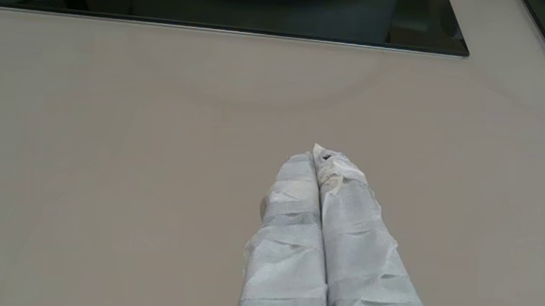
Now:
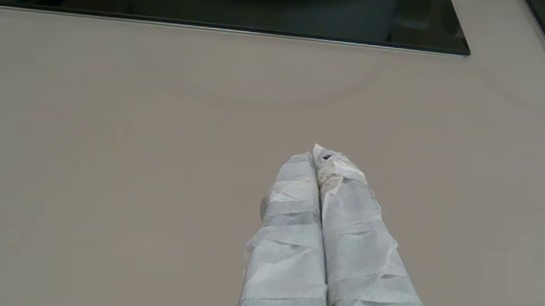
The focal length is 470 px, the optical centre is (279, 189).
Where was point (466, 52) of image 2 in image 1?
[464, 53]
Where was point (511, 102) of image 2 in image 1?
[510, 103]
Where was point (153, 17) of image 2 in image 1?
[153, 18]
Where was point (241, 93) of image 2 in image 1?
[241, 93]
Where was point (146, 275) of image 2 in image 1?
[147, 274]
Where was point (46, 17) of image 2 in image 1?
[47, 18]
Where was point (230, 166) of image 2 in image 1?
[230, 166]
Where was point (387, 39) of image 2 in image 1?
[386, 40]
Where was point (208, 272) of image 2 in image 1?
[208, 271]
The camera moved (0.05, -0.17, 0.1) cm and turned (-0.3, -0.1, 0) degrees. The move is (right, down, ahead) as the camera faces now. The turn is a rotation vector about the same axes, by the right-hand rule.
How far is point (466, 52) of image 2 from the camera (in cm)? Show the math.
Same point in image 1: (464, 53)
Lens distortion: small
Without the rotation = (464, 53) rotated by (0.3, 0.1, 0) degrees = (465, 50)
Disparity in y = 50 - 52 = -2 px, too small to triangulate
Depth ≈ 39.7 cm
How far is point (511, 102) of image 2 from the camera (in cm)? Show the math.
Same point in image 1: (510, 103)
Lens distortion: small
Without the rotation = (510, 103) rotated by (0.3, 0.1, 0) degrees = (511, 100)
Disparity in y = 100 - 102 = -2 px, too small to triangulate
Depth ≈ 36.2 cm
